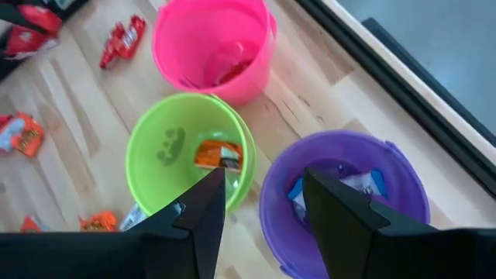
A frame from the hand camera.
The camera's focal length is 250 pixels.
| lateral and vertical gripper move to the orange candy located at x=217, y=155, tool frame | left 5 centimeters; down 9 centimeters |
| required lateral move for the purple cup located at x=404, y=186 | right |
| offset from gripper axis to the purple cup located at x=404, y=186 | right 14 centimeters; down 7 centimeters |
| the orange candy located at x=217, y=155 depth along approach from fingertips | 23 centimeters |
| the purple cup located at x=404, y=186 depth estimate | 24 centimeters |
